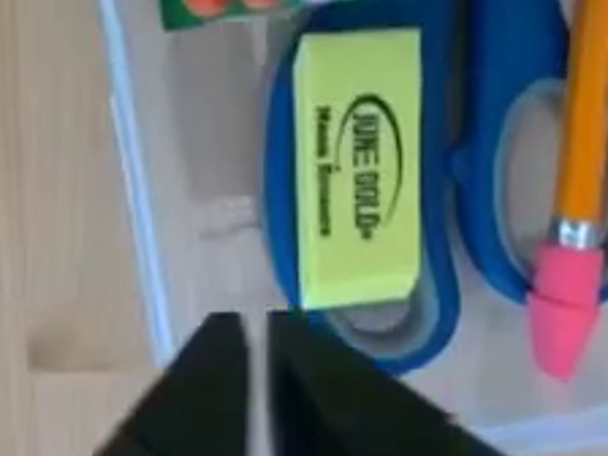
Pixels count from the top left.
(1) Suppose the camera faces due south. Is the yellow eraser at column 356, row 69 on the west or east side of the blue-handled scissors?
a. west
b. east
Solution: b. east
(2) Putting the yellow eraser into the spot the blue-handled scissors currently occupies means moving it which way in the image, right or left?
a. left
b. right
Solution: b. right
